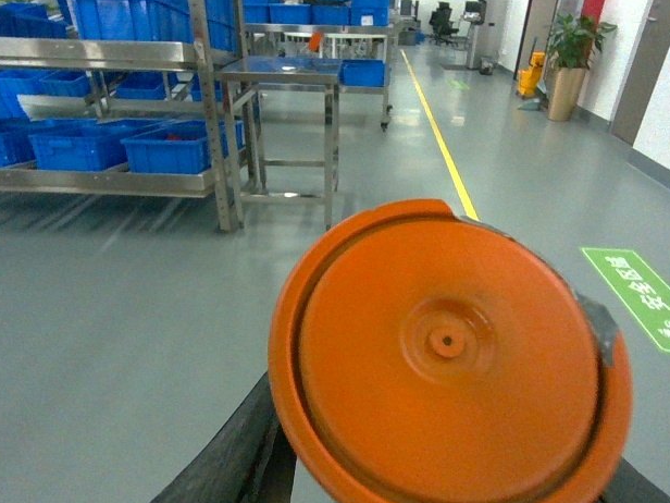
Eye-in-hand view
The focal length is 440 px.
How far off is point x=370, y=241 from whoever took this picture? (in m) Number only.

0.068

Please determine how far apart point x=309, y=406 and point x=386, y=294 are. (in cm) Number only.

2.1

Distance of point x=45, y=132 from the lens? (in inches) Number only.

90.4

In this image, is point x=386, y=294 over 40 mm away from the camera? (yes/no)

yes

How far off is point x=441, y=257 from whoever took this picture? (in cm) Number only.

6.7

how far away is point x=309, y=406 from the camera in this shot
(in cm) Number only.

6.6

